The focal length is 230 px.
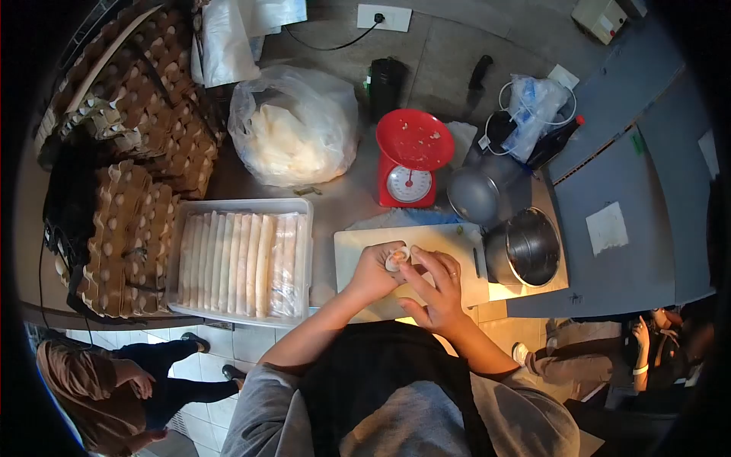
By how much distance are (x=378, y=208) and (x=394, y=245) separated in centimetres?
26.7

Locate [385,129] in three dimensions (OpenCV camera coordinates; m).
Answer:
(0.034, -0.221, 0.457)

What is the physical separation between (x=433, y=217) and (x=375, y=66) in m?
0.421

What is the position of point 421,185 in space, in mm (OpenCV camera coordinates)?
(126, -119, 551)

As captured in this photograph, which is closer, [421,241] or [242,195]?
[421,241]

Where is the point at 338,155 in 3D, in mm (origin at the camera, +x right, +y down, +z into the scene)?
(-72, -179, 511)

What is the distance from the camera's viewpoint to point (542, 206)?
2.058 ft

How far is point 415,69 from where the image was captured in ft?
1.714

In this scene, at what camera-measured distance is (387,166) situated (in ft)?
1.701

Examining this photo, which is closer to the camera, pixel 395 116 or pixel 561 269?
pixel 395 116

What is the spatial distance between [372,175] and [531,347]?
1617 millimetres

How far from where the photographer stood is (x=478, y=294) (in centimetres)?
52.7

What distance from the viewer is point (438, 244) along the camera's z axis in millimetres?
542

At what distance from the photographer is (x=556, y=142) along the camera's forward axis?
0.526 metres

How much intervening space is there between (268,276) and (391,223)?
0.309m

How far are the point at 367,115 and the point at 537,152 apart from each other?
58.0cm

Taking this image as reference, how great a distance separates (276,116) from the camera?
497 mm

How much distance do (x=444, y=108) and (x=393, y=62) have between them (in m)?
0.259

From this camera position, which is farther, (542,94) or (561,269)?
(561,269)

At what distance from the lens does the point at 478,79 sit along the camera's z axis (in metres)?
0.514

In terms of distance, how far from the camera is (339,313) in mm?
316
